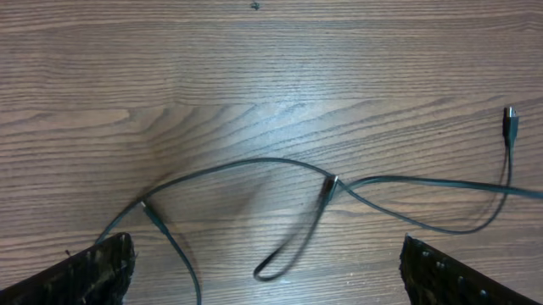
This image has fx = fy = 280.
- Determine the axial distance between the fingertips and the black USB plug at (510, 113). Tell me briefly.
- 263 millimeters.
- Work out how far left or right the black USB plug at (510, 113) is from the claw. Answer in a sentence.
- It comes to 302 millimeters to the right.
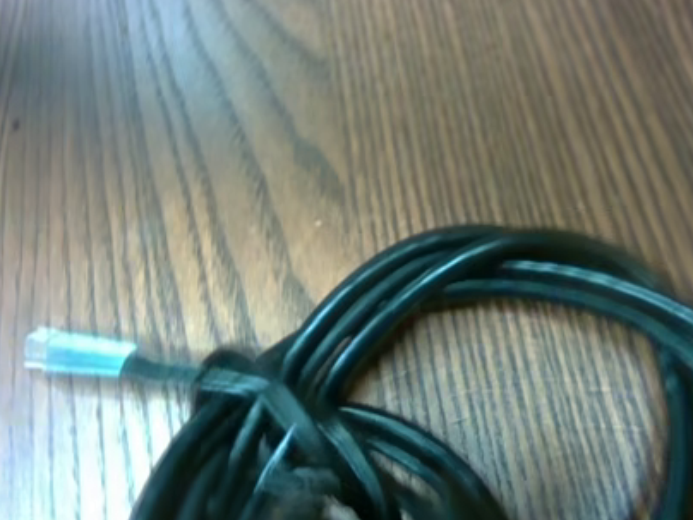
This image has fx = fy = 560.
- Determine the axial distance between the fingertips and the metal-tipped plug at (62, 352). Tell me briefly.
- 64 millimeters.
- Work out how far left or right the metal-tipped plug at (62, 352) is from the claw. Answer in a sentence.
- It comes to 93 millimeters to the left.
